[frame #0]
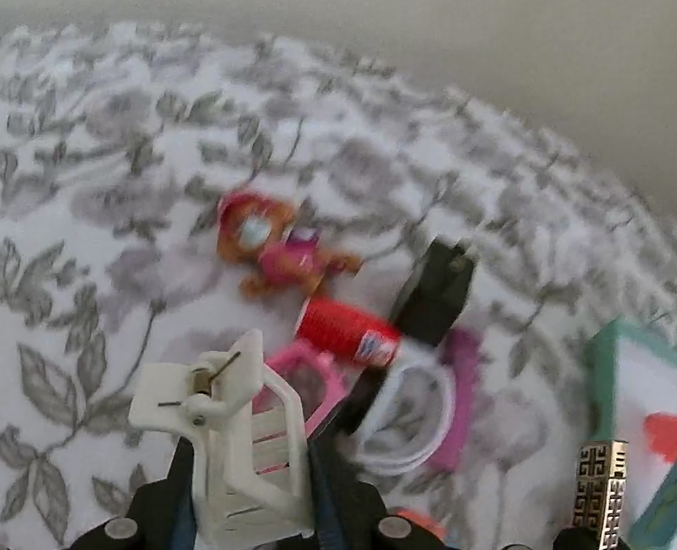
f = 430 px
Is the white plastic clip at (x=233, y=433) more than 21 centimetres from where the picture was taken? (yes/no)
No.
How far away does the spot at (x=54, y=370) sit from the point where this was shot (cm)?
Around 18.4 centimetres.
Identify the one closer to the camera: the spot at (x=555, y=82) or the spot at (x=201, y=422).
The spot at (x=201, y=422).
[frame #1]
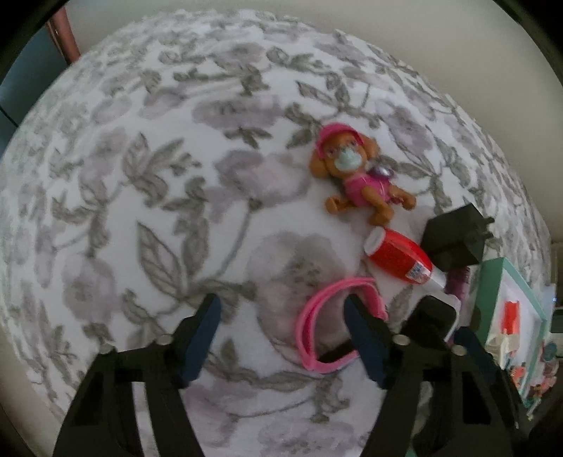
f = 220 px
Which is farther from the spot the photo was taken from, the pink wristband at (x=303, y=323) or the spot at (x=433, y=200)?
The spot at (x=433, y=200).
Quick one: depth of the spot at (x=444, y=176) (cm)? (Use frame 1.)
Around 16.5 centimetres.
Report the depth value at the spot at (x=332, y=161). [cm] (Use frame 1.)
Around 12.9 centimetres.
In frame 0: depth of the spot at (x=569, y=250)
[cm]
Around 31.0 centimetres.
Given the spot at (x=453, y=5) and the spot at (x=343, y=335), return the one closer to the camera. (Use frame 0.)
The spot at (x=343, y=335).
